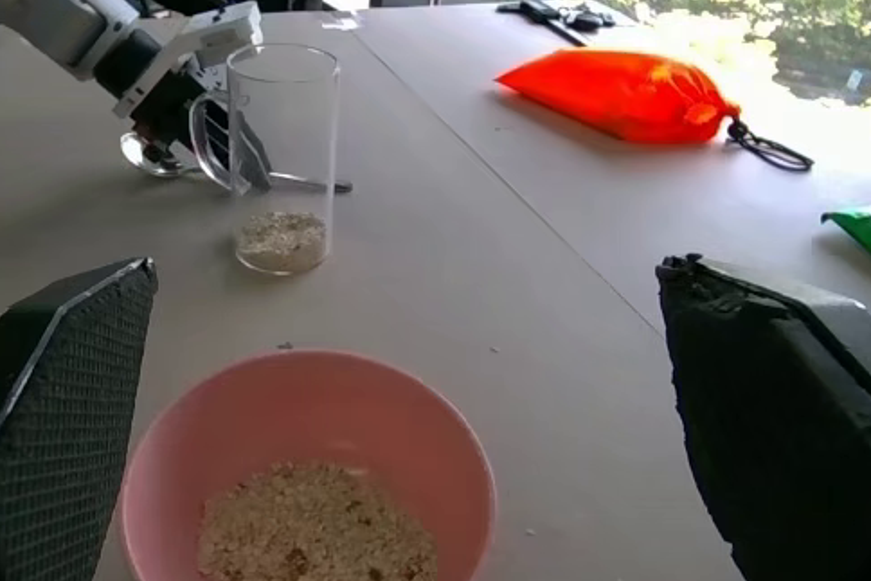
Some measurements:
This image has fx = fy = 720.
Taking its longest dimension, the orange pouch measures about 21.2 cm.
